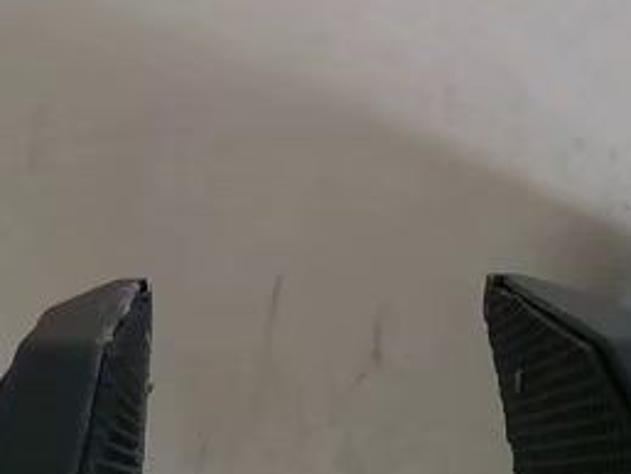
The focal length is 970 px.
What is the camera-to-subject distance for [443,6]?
0.264 metres

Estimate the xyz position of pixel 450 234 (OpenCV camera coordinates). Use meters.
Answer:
(0.029, 0.000, 0.211)

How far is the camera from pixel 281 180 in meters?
0.199

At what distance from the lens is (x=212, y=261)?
17.8 centimetres

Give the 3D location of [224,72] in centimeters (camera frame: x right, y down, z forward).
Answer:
(-2.0, -3.6, 21.2)

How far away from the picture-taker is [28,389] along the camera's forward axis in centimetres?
7.3

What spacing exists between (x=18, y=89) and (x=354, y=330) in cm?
8.0

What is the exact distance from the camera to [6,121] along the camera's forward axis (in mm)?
178

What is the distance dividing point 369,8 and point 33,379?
191 millimetres

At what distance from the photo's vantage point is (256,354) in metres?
0.170

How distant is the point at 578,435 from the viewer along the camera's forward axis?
8.2cm

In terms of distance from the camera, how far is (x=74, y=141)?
0.596ft

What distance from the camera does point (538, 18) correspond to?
28.0 centimetres

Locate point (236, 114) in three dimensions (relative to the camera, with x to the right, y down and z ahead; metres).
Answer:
(-0.017, -0.026, 0.205)

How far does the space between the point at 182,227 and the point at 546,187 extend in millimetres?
97
